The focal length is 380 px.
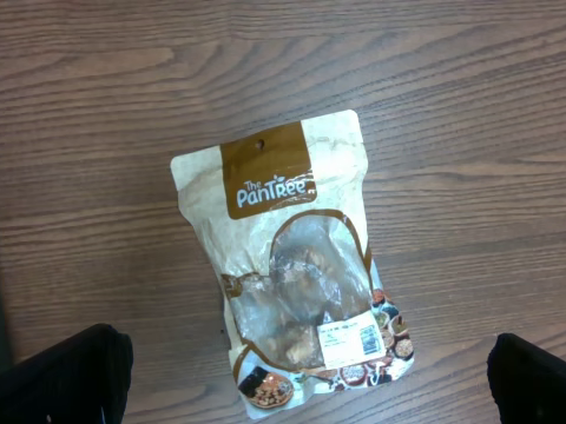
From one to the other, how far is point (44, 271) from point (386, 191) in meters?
0.292

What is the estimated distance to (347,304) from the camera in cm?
30.2

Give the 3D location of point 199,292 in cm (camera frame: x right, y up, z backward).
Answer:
(-7.0, -6.9, -33.0)

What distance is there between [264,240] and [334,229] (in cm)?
5.7

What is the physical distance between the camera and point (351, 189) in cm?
29.7

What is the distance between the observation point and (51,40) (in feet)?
1.022

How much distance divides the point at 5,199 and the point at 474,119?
1.306 ft

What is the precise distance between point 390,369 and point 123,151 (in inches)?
11.11

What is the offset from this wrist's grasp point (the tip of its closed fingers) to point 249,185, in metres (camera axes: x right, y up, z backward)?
(-0.031, 0.054, -0.201)

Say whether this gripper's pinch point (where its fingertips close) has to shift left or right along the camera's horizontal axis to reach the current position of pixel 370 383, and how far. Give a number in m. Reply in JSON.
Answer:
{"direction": "right", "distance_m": 0.067}

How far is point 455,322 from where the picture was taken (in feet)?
1.120

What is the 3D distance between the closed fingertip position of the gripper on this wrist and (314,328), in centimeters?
21.5

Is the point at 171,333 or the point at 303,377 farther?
the point at 171,333

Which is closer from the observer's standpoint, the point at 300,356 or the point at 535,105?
the point at 300,356

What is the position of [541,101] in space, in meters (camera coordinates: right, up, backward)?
(0.235, 0.100, -0.330)

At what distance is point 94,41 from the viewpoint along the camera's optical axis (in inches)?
12.31

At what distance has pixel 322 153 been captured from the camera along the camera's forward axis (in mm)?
294

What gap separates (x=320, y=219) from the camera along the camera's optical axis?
303 millimetres

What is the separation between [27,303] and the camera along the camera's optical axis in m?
0.325

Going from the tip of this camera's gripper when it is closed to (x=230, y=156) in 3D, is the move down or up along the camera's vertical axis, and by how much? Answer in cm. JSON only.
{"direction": "up", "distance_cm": 7.8}

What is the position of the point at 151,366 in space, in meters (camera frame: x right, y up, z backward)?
(-0.112, -0.133, -0.333)

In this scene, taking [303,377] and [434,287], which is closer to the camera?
[303,377]

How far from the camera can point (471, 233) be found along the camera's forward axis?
1.102ft

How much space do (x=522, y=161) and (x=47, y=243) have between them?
41.5 centimetres

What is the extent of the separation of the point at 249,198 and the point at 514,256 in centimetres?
24.9
